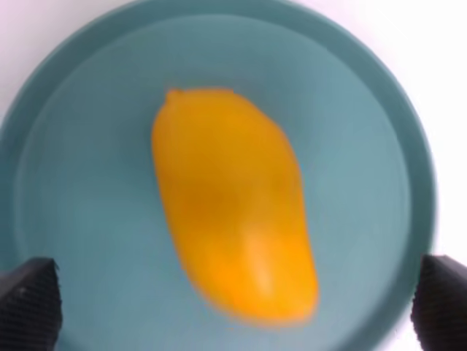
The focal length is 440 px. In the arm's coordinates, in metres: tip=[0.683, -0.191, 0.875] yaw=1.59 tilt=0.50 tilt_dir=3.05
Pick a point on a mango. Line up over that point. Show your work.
Mango: at (232, 202)
Where the gripper would land: (226, 264)
Error right in the picture ~ 0.001 m
Error up in the picture ~ 0.026 m
Picture right, in the arm's axes = (cos(yaw), sin(yaw)) = (cos(1.59), sin(1.59)) = (-0.019, 1.000)
Picture up, in the arm's axes = (-sin(yaw), cos(yaw)) = (-1.000, -0.019)
Move = error right * picture right + error up * picture up = 0.001 * (-0.019, 1.000) + 0.026 * (-1.000, -0.019) = (-0.026, 0.001) m
Goal = tip + move = (0.683, -0.191) + (-0.026, 0.001) = (0.657, -0.190) m
Length of the move = sqrt((-0.026)**2 + 0.001**2) = 0.026 m
Lined up already (within 0.02 m)? 0.026 >= 0.02, so no
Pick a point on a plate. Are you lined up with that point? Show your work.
Plate: at (365, 146)
Where the gripper would land: (226, 264)
Error right in the picture ~ 0.080 m
Error up in the picture ~ 0.059 m
Picture right, in the arm's axes = (cos(yaw), sin(yaw)) = (cos(1.59), sin(1.59)) = (-0.019, 1.000)
Picture up, in the arm's axes = (-sin(yaw), cos(yaw)) = (-1.000, -0.019)
Move = error right * picture right + error up * picture up = 0.080 * (-0.019, 1.000) + 0.059 * (-1.000, -0.019) = (-0.061, 0.079) m
Goal = tip + move = (0.683, -0.191) + (-0.061, 0.079) = (0.622, -0.112) m
Length of the move = sqrt((-0.061)**2 + 0.079**2) = 0.100 m
Lined up (within 0.02 m)? 0.100 >= 0.02, so no
